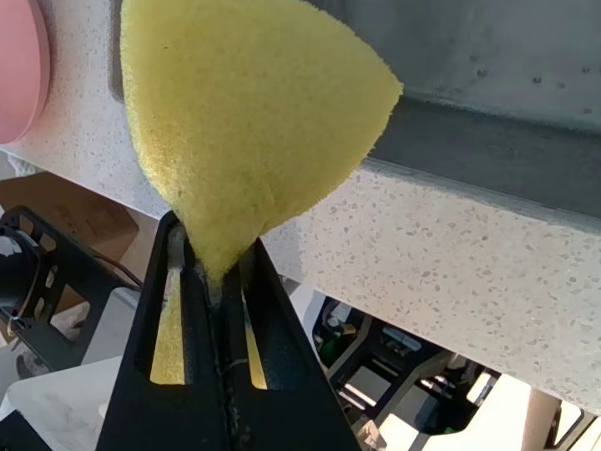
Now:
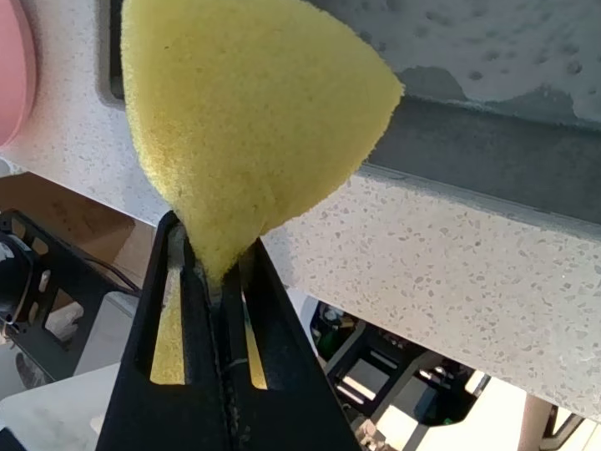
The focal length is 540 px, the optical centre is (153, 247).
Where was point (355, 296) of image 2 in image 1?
[362, 291]
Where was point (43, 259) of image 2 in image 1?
[51, 255]
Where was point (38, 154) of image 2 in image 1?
[49, 150]
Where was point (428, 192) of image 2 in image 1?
[437, 187]
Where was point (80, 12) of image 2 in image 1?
[95, 10]
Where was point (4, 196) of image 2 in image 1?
[9, 197]
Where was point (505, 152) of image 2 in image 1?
[512, 152]
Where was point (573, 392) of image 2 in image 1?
[577, 386]
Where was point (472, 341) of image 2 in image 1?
[477, 335]
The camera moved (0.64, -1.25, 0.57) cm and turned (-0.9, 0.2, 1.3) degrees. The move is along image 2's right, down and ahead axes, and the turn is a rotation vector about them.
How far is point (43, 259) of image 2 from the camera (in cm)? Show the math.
Same point in image 1: (51, 255)
Lens distortion: small
Without the rotation = (51, 255) rotated by (0.9, -0.2, -1.3) degrees = (49, 249)
Disparity in y = 249 − 259 = -10 px
Pixels from centre = 249 − 247 = 2 px
Depth = (focal length × move down − pixels from centre × move ahead) ÷ disparity = (540 × (-1.25) − 2 × 0.57) ÷ (-10) = (-675 − 1.14) ÷ (-10) = -676.14 ÷ (-10) = 67.6 cm
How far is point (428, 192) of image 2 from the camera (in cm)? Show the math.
Same point in image 1: (437, 187)
Lens distortion: small
Without the rotation = (437, 187) rotated by (0.9, -0.2, -1.3) degrees = (434, 172)
Disparity in y = 172 − 192 = -20 px
Pixels from centre = 172 − 247 = -75 px
Depth = (focal length × move down − pixels from centre × move ahead) ÷ disparity = (540 × (-1.25) − (-75) × 0.57) ÷ (-20) = (-675 − (-42.75)) ÷ (-20) = -632.25 ÷ (-20) = 31.6 cm
